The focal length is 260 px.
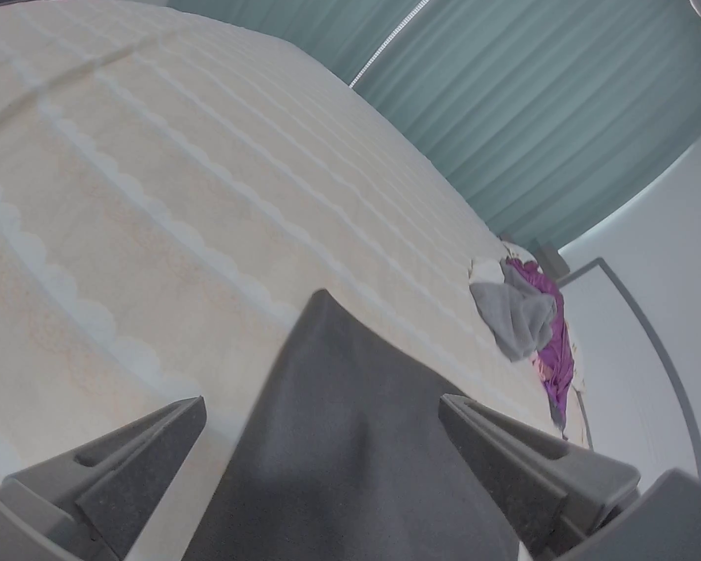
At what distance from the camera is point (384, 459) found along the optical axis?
14.0 centimetres

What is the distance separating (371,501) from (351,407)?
0.188 feet

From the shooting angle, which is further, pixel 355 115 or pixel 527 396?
pixel 355 115

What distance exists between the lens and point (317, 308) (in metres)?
0.175

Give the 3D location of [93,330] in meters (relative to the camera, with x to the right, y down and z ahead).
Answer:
(-0.118, 0.024, 0.083)

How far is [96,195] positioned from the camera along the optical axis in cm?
10.8

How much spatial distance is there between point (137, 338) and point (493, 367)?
0.423 metres

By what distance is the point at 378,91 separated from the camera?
4.064ft

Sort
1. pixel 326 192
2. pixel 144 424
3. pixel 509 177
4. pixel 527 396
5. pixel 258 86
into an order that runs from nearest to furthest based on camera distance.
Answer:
pixel 144 424 → pixel 326 192 → pixel 258 86 → pixel 527 396 → pixel 509 177

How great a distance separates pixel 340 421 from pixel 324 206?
0.688ft

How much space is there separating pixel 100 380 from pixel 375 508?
157 millimetres

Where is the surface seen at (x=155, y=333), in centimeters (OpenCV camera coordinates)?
(-9.7, 2.7, 10.4)

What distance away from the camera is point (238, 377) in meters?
0.124

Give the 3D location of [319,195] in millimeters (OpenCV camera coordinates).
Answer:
(-33, -95, 275)

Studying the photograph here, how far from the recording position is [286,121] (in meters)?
0.332

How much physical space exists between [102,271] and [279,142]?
0.833 feet

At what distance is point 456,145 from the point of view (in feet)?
4.337

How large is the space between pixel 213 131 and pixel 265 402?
252 millimetres

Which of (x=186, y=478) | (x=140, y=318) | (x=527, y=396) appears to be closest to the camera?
(x=186, y=478)

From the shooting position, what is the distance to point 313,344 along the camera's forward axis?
15.4 cm

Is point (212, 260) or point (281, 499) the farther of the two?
point (212, 260)

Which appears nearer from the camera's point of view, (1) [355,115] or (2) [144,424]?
(2) [144,424]

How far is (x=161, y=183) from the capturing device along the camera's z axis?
14.6 centimetres
